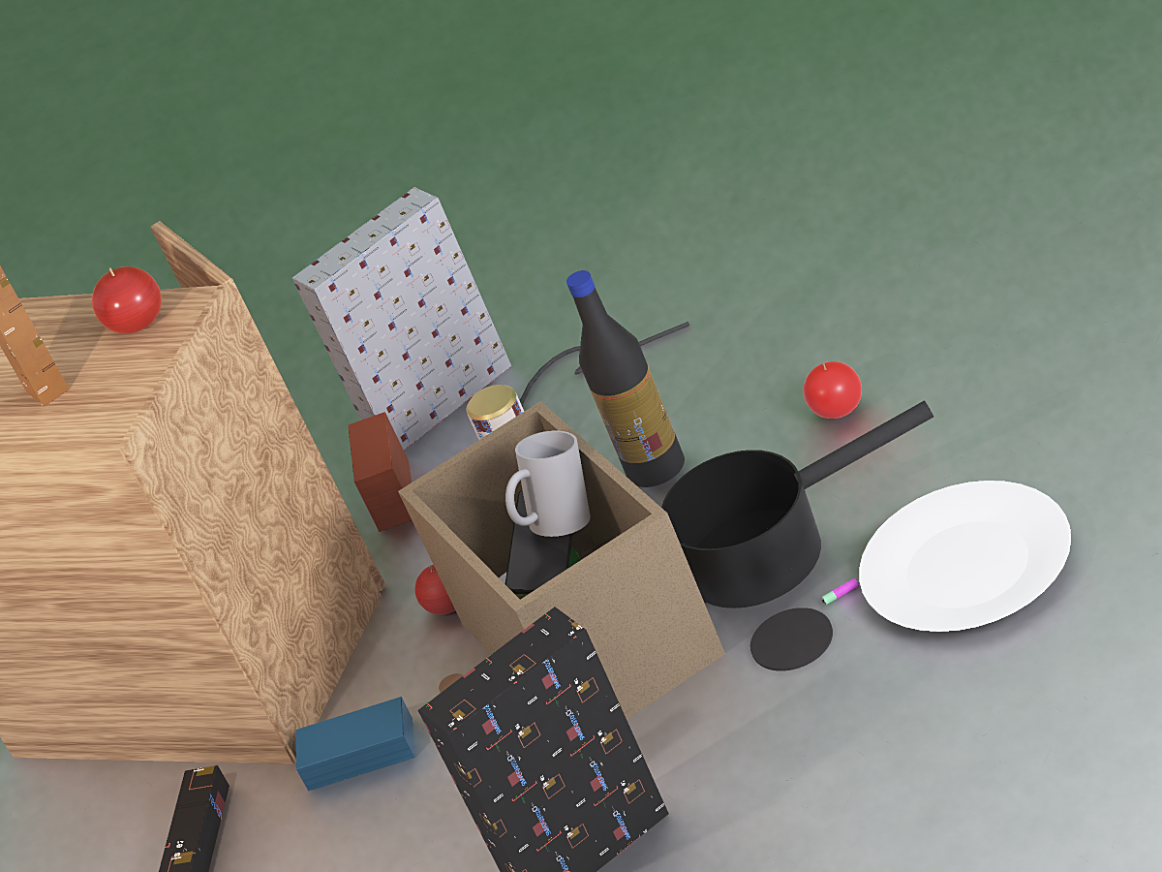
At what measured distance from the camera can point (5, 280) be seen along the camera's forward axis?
10.228ft

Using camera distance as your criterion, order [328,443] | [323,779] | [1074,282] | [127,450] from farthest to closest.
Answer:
[328,443]
[1074,282]
[323,779]
[127,450]

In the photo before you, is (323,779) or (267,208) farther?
(267,208)

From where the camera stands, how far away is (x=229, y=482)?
3269 millimetres

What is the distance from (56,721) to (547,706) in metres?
0.792

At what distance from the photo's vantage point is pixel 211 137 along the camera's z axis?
15.079 feet

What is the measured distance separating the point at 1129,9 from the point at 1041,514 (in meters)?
1.045

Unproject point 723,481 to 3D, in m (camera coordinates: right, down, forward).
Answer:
(0.169, 0.053, 3.422)

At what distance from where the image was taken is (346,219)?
14.014ft

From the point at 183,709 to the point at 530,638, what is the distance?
1.941 feet

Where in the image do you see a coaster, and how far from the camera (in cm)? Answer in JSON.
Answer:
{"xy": [791, 638], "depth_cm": 325.9}

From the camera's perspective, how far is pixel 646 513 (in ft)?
10.442

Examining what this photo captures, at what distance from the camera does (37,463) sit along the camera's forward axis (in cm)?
314.7

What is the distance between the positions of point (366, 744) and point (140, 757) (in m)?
0.330

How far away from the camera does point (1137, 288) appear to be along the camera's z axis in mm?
3543

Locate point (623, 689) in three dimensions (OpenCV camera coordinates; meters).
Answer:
(0.047, 0.283, 3.231)

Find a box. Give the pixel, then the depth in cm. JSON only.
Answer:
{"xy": [380, 470], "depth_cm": 361.4}

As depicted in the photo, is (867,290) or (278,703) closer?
(278,703)

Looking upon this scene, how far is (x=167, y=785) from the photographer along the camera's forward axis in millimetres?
3425
